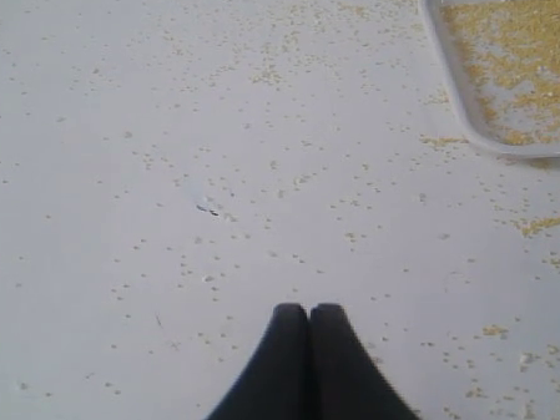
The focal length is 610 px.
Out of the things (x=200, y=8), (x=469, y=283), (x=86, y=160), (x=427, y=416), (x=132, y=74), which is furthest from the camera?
(x=200, y=8)

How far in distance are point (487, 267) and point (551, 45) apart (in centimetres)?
19.4

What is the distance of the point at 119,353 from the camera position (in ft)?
0.894

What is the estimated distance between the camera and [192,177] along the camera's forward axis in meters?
0.346

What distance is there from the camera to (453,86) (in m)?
0.367

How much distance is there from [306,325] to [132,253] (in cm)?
21.9

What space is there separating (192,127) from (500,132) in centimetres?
18.3

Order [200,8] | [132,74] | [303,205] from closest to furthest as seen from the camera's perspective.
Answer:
1. [303,205]
2. [132,74]
3. [200,8]

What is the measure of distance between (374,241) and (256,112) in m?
0.127

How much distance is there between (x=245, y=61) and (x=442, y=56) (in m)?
0.134

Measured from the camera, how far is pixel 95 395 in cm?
26.0

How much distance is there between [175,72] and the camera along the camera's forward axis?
1.382 feet

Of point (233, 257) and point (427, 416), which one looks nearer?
point (427, 416)

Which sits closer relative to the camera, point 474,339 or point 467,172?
point 474,339

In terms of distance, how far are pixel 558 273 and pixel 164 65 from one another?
0.286 metres

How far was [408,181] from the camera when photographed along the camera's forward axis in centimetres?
33.1

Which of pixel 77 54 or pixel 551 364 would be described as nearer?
pixel 551 364

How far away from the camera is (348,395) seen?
84 mm

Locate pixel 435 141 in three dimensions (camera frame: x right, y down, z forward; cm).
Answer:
(9.1, -4.0, 35.3)

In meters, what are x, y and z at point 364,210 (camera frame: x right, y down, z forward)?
(0.044, 0.000, 0.319)

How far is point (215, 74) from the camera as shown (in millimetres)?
417

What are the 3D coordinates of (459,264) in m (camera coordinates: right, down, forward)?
(0.085, 0.026, 0.291)

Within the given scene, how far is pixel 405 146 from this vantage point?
0.351 m
